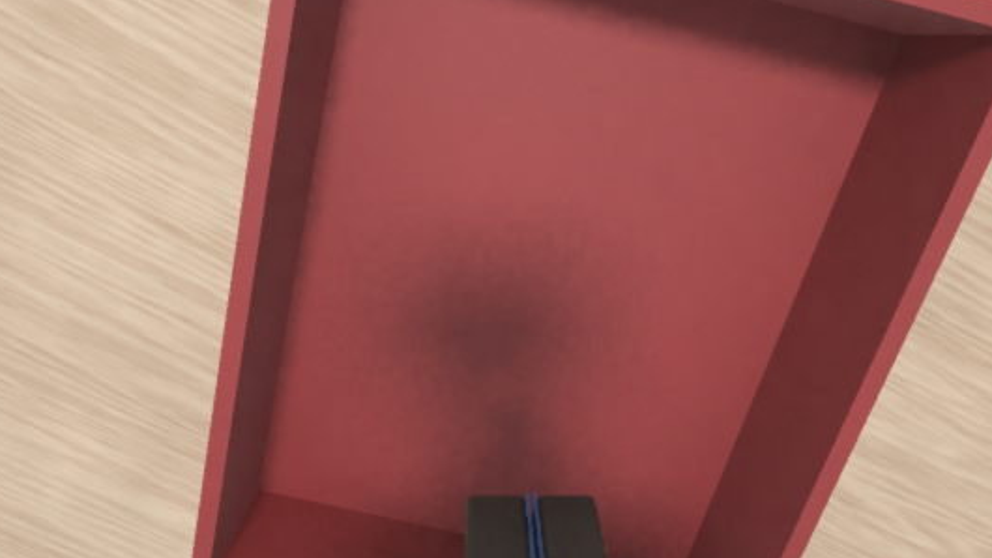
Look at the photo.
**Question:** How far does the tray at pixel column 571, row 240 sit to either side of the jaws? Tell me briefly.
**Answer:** Estimate: 0.9 inches to the right.

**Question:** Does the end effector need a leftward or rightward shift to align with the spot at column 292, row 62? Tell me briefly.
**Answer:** For the spot at column 292, row 62, it's left.

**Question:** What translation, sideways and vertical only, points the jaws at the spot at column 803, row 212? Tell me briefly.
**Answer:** Jog 3.9 inches to the right and 0.9 inches up.

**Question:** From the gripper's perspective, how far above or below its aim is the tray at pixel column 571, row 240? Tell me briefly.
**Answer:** Should be 0.4 inches up.

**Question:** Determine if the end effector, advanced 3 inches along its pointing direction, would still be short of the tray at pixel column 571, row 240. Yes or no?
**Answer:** yes

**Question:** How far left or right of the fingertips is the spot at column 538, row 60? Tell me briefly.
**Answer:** My estimate is 0.4 inches to the right.

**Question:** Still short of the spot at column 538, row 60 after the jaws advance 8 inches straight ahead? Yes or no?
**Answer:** no

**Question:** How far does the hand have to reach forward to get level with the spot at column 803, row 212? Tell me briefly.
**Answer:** I'd say 4.2 inches.

